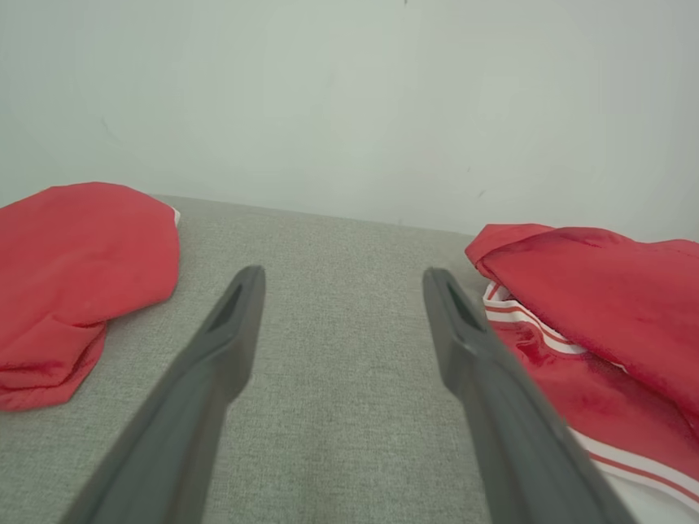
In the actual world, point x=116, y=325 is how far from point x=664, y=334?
36.1 centimetres
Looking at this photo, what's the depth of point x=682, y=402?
23.4 centimetres
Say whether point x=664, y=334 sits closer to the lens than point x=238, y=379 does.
no
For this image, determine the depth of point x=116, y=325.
24.6 centimetres
